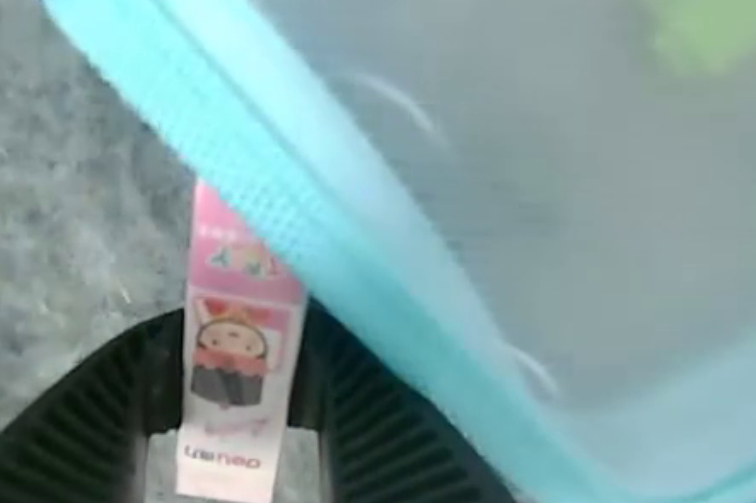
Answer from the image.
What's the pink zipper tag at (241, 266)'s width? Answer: 1.7 centimeters
